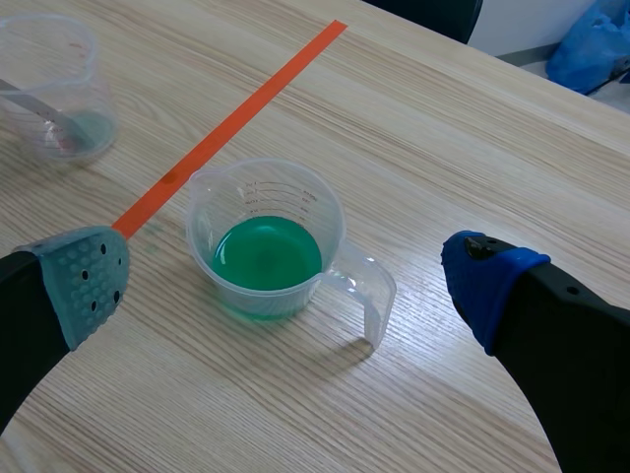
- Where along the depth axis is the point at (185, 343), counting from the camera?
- 27.2 centimetres
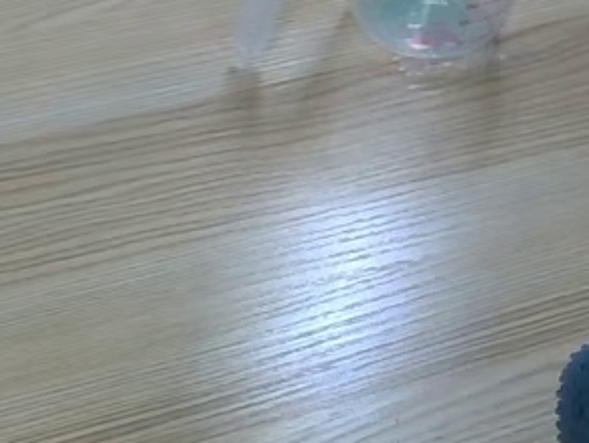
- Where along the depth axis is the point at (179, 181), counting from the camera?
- 33.8 centimetres
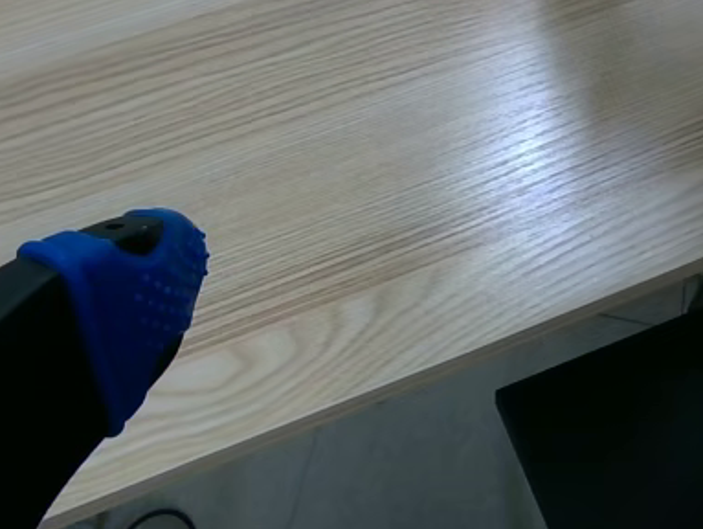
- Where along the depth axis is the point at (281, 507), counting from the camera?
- 89.9 centimetres
